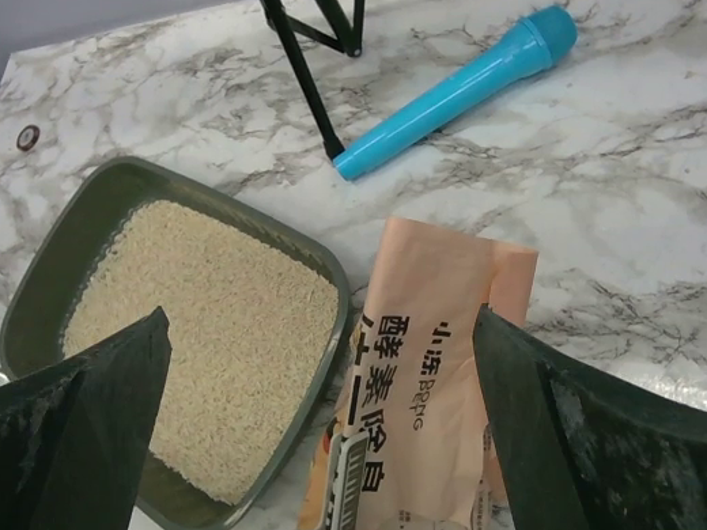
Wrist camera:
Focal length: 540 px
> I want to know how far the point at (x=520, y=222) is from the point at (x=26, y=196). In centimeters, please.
61.7 cm.
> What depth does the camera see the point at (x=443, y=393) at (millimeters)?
319 mm.
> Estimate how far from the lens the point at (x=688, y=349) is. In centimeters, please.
37.6 cm.
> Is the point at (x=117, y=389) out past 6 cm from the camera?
Yes.
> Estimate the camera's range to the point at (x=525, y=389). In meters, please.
0.108 m.
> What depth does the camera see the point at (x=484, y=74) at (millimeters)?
458 mm.
